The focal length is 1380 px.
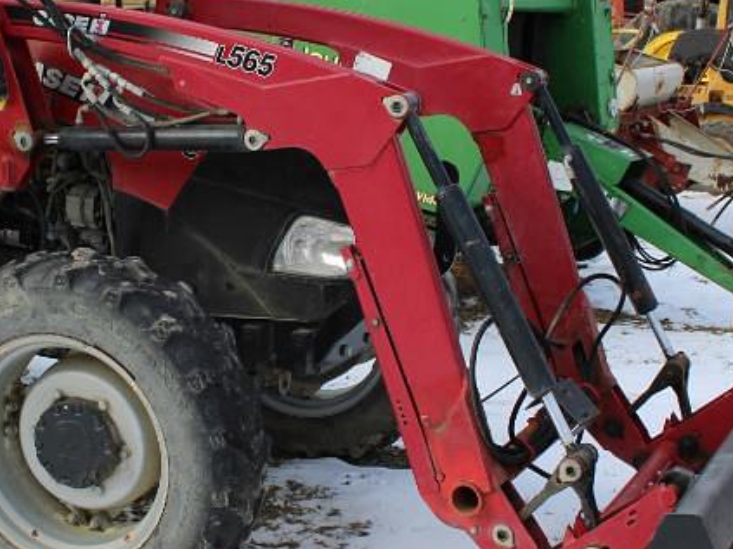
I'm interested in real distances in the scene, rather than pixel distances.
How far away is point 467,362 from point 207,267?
902 millimetres

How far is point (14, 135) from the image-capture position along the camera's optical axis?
382 cm

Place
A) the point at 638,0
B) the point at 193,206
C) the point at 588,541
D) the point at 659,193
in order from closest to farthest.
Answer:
1. the point at 588,541
2. the point at 193,206
3. the point at 659,193
4. the point at 638,0

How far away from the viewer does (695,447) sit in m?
4.14

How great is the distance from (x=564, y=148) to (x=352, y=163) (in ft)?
2.96

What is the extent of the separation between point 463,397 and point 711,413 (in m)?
1.11

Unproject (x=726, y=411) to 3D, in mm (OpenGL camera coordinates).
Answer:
(1038, -396, -4170)

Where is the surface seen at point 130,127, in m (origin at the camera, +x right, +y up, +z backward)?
(-0.65, 0.41, -3.75)

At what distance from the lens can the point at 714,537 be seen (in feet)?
10.5

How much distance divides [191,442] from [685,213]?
3466 mm

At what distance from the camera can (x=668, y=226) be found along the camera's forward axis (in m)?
6.55

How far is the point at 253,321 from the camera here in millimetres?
4172

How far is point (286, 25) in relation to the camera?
4.79 metres

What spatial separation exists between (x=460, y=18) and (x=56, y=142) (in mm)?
3232

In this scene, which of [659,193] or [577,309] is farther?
[659,193]

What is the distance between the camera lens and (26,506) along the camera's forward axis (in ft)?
12.6

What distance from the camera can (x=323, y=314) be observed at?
4074 millimetres

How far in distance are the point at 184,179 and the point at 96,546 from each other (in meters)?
1.06

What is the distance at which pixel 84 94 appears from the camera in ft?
12.6

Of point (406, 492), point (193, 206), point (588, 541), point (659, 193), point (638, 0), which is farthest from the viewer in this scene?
point (638, 0)

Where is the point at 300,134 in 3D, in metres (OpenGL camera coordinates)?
(-0.17, 0.36, -3.51)

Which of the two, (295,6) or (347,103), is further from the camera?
(295,6)

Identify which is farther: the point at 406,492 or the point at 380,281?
the point at 406,492
